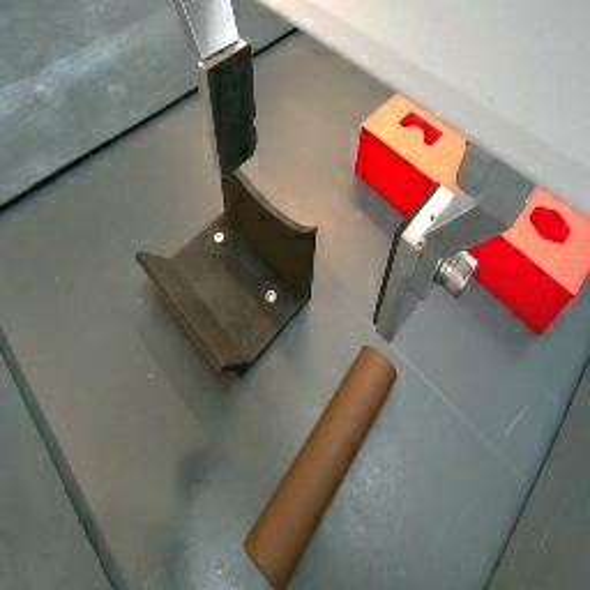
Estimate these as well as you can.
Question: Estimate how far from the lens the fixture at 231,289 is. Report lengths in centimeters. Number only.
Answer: 34

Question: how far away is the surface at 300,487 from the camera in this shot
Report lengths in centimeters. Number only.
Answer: 25

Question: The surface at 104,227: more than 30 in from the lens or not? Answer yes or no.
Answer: No

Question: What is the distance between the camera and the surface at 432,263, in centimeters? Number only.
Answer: 10

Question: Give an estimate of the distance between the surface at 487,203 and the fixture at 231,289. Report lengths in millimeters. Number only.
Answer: 273

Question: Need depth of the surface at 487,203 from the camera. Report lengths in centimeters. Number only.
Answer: 9

